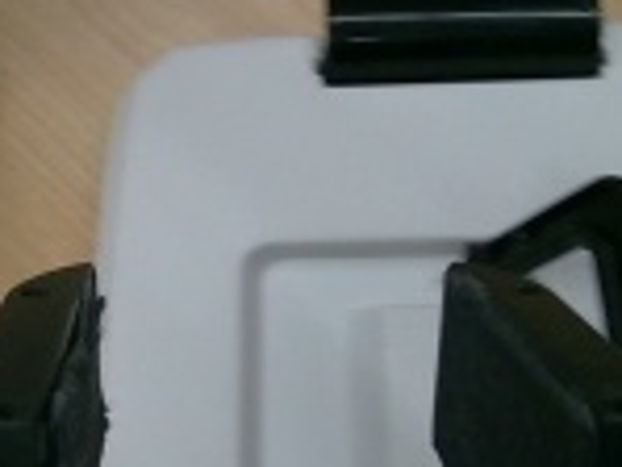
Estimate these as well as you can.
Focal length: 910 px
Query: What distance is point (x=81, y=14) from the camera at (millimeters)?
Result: 278 mm
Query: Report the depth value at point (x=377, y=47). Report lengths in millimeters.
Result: 231 mm
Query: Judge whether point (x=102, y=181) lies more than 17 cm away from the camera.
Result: Yep
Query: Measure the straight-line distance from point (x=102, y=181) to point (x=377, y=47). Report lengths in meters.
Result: 0.084 m
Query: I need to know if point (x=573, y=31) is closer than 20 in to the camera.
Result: Yep
